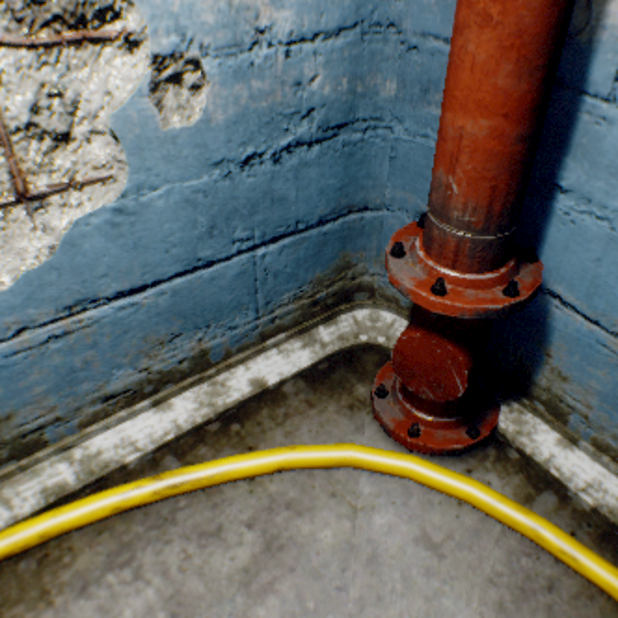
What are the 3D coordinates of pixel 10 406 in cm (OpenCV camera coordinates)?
(-84, 28, 182)

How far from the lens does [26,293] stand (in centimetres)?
166

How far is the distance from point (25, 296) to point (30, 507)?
0.71 metres

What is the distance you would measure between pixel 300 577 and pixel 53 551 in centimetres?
74

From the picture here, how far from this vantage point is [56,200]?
158cm

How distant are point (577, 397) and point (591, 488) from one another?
316 millimetres

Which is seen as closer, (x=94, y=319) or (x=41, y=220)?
(x=41, y=220)

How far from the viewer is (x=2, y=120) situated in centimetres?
141

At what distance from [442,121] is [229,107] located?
61 centimetres

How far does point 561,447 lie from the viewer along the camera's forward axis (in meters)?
2.01

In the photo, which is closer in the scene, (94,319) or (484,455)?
(94,319)

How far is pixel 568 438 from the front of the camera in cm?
199

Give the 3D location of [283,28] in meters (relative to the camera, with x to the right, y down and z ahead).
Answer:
(-0.06, -0.79, 1.69)

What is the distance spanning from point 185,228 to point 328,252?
0.64 meters

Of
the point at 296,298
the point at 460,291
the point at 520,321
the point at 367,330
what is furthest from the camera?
the point at 367,330

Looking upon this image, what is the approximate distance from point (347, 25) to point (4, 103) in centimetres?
98

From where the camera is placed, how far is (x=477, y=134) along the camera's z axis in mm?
1447

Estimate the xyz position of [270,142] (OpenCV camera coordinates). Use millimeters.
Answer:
(-107, -521, 1869)

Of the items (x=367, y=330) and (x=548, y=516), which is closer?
(x=548, y=516)

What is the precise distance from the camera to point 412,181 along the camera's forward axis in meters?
2.16

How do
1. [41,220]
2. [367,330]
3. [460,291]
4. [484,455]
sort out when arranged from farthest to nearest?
1. [367,330]
2. [484,455]
3. [460,291]
4. [41,220]

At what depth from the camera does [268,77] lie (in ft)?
5.72

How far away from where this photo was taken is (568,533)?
6.17 feet
